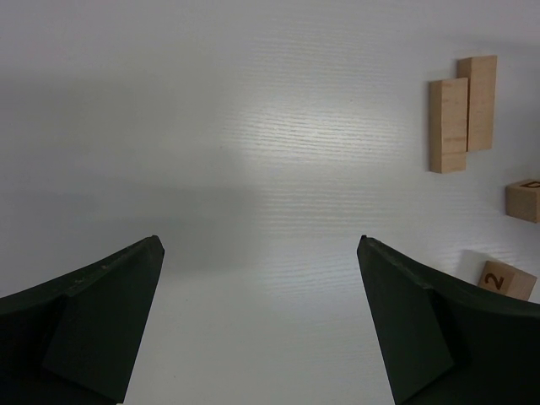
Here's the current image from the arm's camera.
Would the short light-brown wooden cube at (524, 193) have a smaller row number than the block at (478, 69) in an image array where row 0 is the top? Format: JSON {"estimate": "no"}
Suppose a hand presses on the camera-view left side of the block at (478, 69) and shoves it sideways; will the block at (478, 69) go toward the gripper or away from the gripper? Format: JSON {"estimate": "away from the gripper"}
